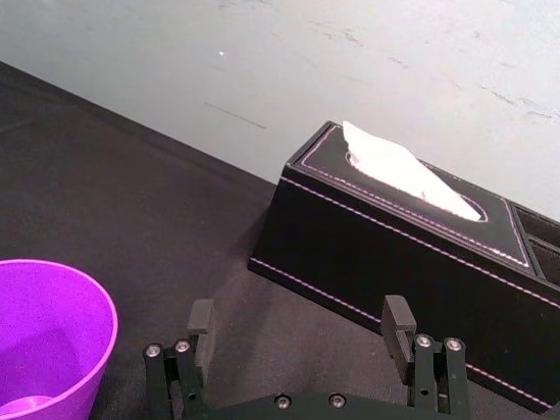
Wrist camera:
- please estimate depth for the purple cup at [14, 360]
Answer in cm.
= 16.8
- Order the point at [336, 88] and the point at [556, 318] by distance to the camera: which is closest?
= point at [556, 318]
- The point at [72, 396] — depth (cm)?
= 11.7
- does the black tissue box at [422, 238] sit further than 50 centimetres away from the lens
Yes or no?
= no
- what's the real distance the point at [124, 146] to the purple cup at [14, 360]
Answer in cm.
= 27.7
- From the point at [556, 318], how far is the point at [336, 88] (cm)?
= 47.3
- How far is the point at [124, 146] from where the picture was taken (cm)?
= 40.9
